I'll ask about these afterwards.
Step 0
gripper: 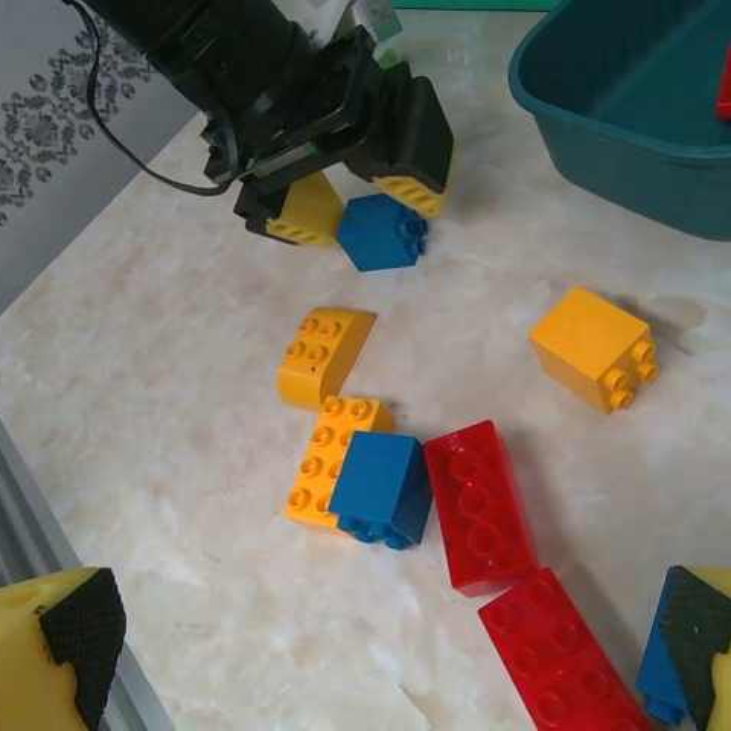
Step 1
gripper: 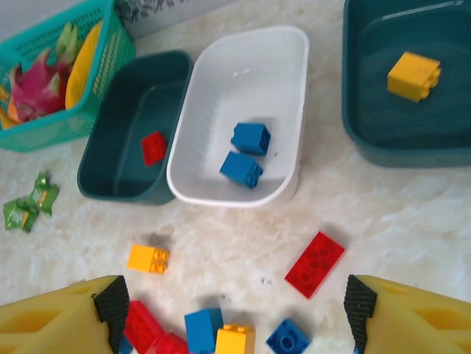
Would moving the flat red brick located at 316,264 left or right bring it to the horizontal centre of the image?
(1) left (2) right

(1) left

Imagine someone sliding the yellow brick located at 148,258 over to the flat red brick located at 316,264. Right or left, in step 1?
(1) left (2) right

(2) right

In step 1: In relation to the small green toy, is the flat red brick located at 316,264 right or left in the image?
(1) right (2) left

(1) right

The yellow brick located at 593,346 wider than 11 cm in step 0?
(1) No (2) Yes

(1) No

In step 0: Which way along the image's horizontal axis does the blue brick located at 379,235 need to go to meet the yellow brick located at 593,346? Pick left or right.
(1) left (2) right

(2) right

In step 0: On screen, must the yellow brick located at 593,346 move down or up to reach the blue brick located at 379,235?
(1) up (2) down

(1) up

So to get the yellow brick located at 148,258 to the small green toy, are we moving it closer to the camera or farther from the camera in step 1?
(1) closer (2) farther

(2) farther

